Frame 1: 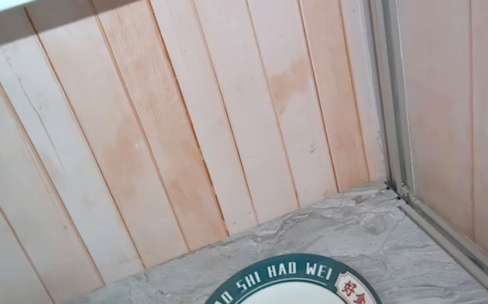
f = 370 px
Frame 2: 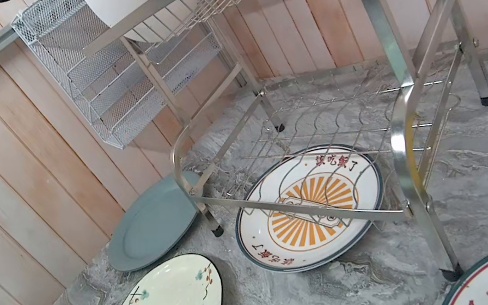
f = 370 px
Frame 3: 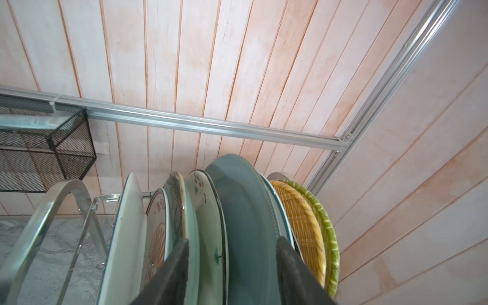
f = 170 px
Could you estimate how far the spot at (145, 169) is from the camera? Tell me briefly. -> Looks like 0.542m.
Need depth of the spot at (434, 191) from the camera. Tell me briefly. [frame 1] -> That's 0.512m.
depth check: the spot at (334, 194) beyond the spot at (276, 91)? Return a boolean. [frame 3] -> True
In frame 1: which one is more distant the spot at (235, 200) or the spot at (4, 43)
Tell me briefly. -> The spot at (235, 200) is more distant.
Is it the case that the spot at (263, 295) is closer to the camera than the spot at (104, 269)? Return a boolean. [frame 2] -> True
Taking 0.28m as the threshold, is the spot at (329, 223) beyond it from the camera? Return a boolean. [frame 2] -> True
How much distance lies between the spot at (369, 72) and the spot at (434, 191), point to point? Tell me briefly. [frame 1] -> About 0.186m apart.
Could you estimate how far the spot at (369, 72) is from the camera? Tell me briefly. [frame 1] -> 0.521m from the camera.
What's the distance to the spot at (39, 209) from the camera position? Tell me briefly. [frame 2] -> Maybe 0.762m.
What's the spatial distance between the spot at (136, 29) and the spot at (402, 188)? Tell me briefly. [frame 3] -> 0.758m
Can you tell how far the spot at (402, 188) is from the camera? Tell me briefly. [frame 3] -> Estimated at 0.467m.
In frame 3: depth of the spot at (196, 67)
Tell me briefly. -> It's about 0.419m away.
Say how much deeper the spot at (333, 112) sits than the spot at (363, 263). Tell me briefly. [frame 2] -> by 0.240m
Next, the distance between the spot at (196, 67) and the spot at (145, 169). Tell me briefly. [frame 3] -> Somewhere around 0.333m.
